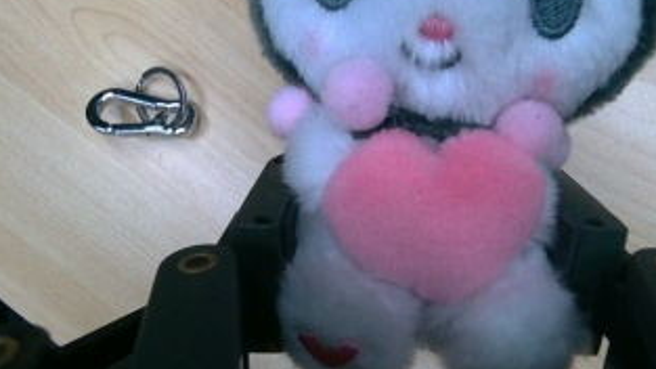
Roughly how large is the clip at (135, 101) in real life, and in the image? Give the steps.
Real span ≈ 4.4 cm
Opposite edges: (91, 101), (187, 101)
Span in pixels = 187 − 91 = 96 px
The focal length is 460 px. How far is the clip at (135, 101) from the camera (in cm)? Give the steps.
Depth = focal length × real span / span in pixels = 460 × 4.4 / 96 = 21.1 cm
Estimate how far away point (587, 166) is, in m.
0.198
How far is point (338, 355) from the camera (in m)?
0.075
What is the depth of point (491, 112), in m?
0.075
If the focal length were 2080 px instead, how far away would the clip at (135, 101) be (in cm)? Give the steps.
Depth = focal length × real span / span in pixels = 2080 × 4.4 / 96 = 95.3 cm
